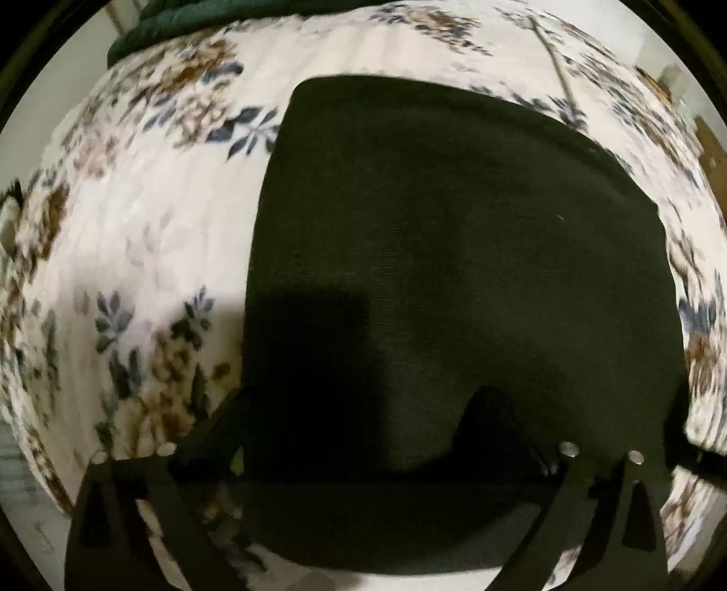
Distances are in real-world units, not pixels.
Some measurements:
line length point (293, 141) to point (512, 199): 12.6 centimetres
farther from viewpoint point (265, 247) vs point (234, 423): point (265, 247)
point (425, 119) depth from viewpoint: 13.3 centimetres
point (293, 141) depth estimate: 13.4 centimetres
camera range to point (406, 406): 10.7 centimetres
point (512, 199) z-depth: 12.3 centimetres
point (212, 392) depth estimate: 12.3 centimetres
